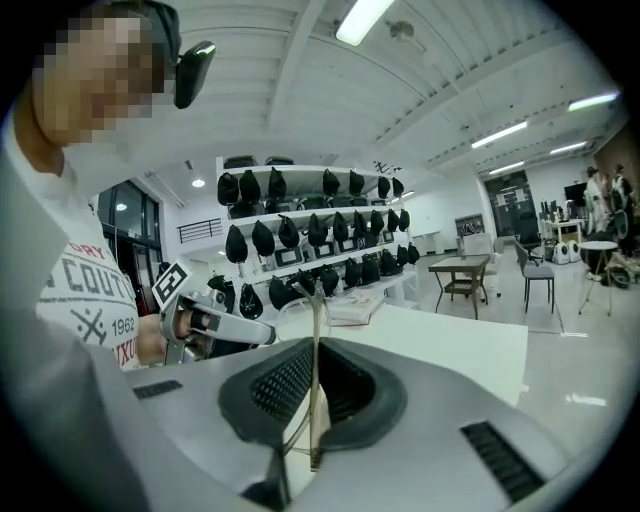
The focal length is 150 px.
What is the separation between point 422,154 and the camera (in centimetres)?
269.3

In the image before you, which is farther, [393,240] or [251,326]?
[393,240]

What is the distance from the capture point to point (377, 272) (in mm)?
1355

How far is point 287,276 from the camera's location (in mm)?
1131

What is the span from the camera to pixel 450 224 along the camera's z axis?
11.768ft

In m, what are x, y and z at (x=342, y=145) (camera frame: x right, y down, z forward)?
(0.347, -1.840, 2.063)

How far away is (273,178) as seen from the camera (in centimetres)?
101.7

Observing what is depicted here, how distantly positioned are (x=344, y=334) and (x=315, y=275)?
72.3 centimetres

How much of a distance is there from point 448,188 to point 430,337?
203.21 inches

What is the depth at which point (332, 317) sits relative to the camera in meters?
0.605

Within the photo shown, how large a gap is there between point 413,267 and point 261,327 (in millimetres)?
1995

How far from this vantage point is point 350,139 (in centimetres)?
209.4

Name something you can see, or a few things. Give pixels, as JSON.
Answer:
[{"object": "glasses", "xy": [316, 310]}]

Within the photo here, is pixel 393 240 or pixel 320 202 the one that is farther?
pixel 393 240

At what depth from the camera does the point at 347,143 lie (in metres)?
2.091

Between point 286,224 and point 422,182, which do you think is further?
point 422,182

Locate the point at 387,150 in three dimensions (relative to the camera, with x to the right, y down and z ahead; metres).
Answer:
(1.296, -2.141, 2.417)

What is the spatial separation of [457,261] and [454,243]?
310.1cm
